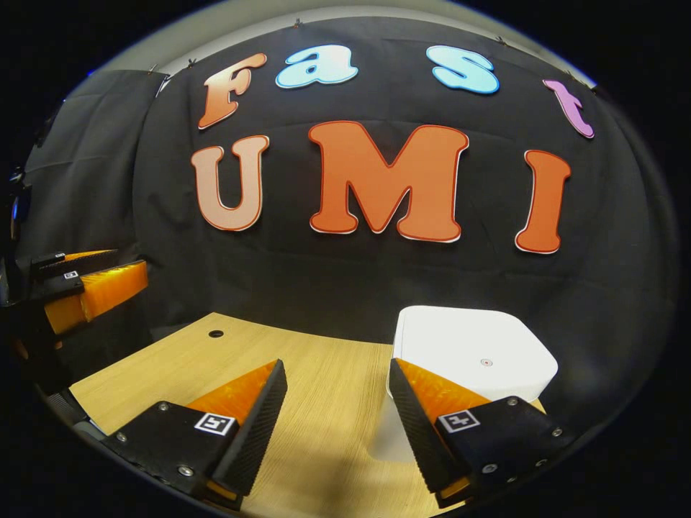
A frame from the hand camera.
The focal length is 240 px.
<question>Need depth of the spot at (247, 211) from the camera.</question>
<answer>I'd estimate 22.1 inches.</answer>
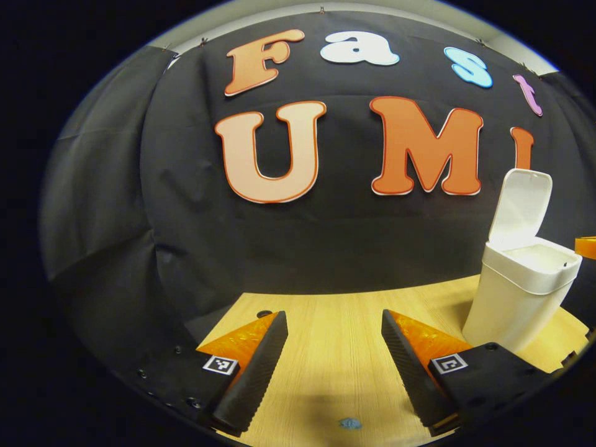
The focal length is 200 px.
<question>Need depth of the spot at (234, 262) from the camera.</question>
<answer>I'd estimate 23.3 inches.</answer>
